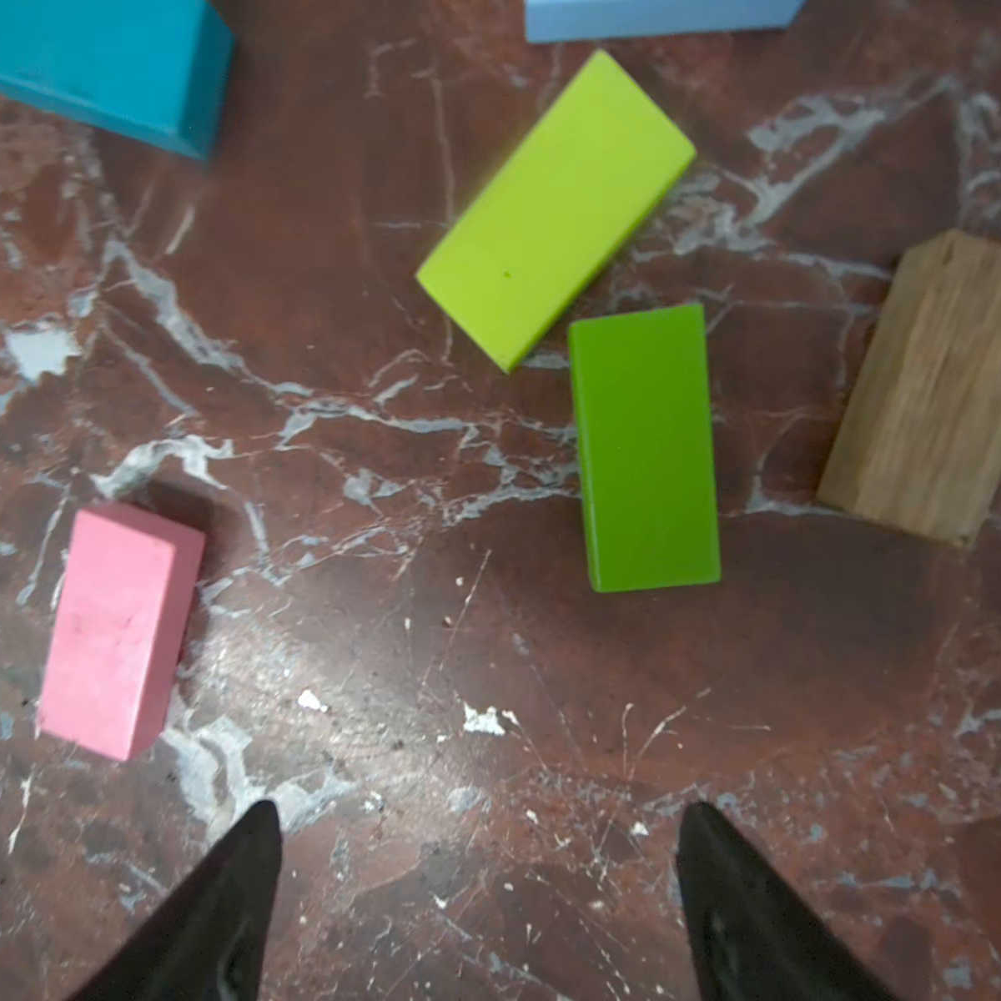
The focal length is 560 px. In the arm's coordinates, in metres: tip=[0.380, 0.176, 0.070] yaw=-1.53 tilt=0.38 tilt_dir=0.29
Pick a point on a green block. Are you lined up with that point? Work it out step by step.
Green block: pixel (587, 175)
Spot straight below the gripper: (502, 675)
Error right in the image ≈ 0.019 m
Error up in the image ≈ 0.115 m
Image right, in the arm's axes = (cos(yaw), sin(yaw)) = (cos(-1.53), sin(-1.53)) = (0.041, -0.999)
Image up, in the arm's axes = (-sin(yaw), cos(yaw)) = (0.999, 0.041)
Move = error right × image right + error up × image up = 0.019 × (0.041, -0.999) + 0.115 × (0.999, 0.041) = (0.116, -0.014) m
New position = tip + move = (0.380, 0.176) + (0.116, -0.014) = (0.496, 0.162) m
Distance to move = √(0.116² + (-0.014)²) = 0.117 m
Lined up (within 0.02 m)? 0.117 ≥ 0.02, so no
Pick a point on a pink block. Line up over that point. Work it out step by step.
Pink block: pixel (131, 554)
Spot straight below the gripper: (502, 675)
Error right in the image ≈ -0.096 m
Error up in the image ≈ 0.033 m
Image right, in the arm's axes = (cos(yaw), sin(yaw)) = (cos(-1.53), sin(-1.53)) = (0.041, -0.999)
Image up, in the arm's axes = (-sin(yaw), cos(yaw)) = (0.999, 0.041)
Move = error right × image right + error up × image up = -0.096 × (0.041, -0.999) + 0.033 × (0.999, 0.041) = (0.029, 0.097) m
New position = tip + move = (0.380, 0.176) + (0.029, 0.097) = (0.409, 0.273) m
Distance to move = √(0.029² + 0.097²) = 0.101 m
Lined up already (within 0.02 m)? 0.101 ≥ 0.02, so no
